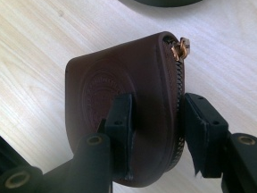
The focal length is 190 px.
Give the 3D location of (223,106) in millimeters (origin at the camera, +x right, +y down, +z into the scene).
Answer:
(85, 9, 168)

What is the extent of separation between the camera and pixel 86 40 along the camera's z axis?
0.192 metres

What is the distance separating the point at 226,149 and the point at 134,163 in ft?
0.199

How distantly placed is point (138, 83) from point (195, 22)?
99 millimetres

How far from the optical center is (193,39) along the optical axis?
0.168 metres

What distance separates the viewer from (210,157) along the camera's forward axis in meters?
0.072

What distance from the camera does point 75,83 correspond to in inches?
5.78

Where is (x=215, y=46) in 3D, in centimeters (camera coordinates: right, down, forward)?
(7.6, -4.4, 16.4)

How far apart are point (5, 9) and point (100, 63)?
155 millimetres

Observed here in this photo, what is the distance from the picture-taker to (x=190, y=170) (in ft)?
0.591

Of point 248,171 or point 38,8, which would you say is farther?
point 38,8

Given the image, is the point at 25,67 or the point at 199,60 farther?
the point at 25,67

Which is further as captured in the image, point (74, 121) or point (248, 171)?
point (74, 121)

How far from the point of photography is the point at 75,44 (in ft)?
0.640

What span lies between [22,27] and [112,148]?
7.65 inches

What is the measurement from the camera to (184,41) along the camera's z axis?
0.381 feet

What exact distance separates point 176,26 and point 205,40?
2.9 cm

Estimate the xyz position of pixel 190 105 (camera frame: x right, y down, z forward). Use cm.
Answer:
(2.9, 0.4, 8.8)

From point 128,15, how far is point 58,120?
12.7 cm

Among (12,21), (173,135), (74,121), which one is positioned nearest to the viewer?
(173,135)

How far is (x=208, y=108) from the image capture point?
0.083 metres

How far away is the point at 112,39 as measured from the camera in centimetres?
18.5

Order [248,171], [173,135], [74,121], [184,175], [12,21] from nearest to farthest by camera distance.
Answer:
[248,171] < [173,135] < [74,121] < [184,175] < [12,21]
